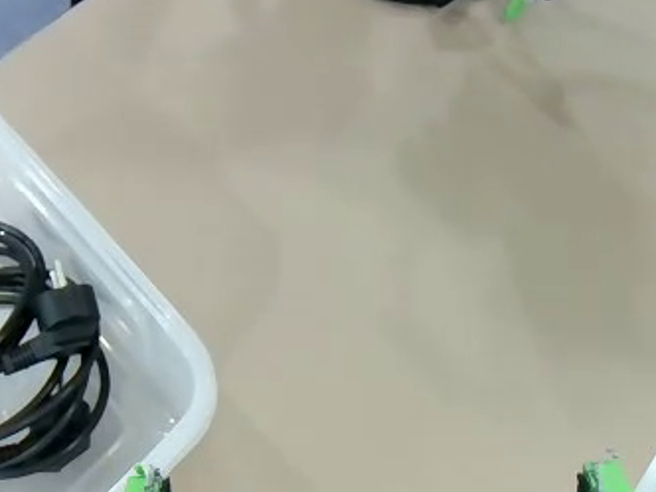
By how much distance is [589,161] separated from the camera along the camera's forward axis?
22.61 inches

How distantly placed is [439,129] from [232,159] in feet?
0.55

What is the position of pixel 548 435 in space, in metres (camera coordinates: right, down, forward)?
(0.149, 0.128, 0.459)

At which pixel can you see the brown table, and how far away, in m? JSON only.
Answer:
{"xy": [437, 267], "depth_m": 0.509}

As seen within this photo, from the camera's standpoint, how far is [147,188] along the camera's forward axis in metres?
0.51

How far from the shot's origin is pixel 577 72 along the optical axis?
0.62 m

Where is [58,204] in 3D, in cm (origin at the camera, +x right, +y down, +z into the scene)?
(-14.6, -2.4, 37.0)

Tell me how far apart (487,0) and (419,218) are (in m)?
0.26

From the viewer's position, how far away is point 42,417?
37.4 centimetres

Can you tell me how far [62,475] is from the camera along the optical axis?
407mm

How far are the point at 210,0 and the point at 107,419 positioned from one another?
37.4 cm

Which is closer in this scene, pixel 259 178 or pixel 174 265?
pixel 174 265

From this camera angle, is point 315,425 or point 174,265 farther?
point 174,265

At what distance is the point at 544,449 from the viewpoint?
1.487 feet

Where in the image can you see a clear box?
[190, 394]

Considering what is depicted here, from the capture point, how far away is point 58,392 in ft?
1.25

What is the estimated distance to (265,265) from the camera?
0.49 metres

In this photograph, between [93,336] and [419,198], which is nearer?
[93,336]

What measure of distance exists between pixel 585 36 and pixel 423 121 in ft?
0.70
